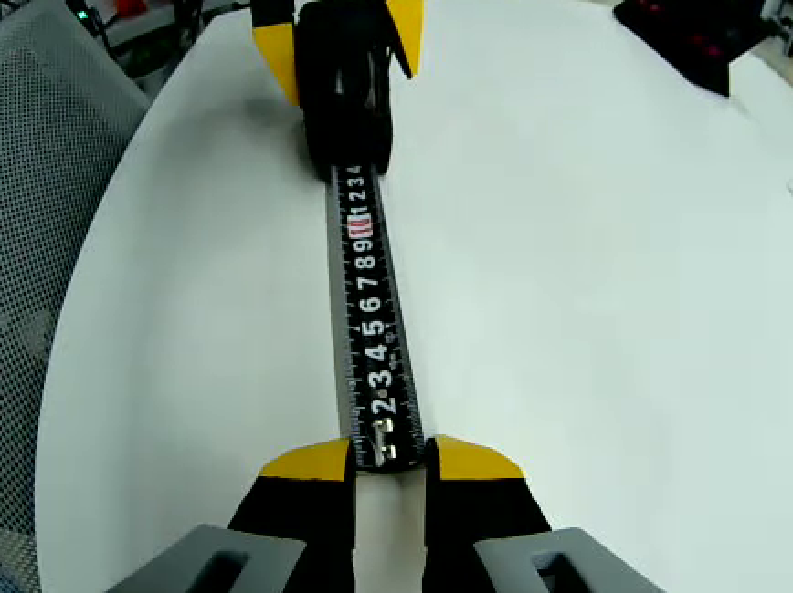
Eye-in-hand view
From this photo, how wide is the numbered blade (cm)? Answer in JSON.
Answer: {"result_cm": 2.6}
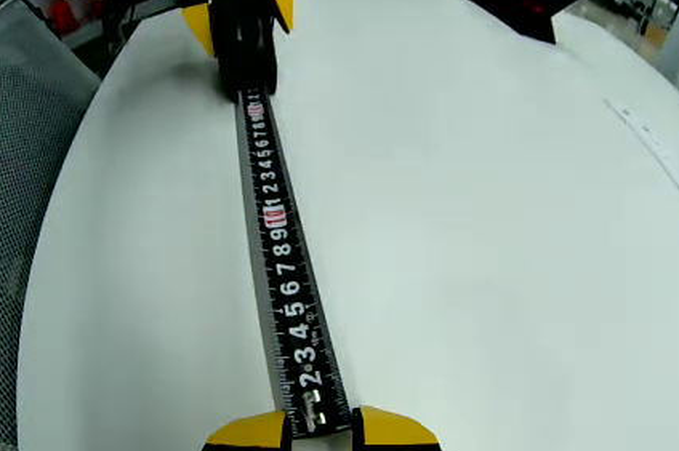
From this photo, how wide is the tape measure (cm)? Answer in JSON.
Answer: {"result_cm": 2.6}
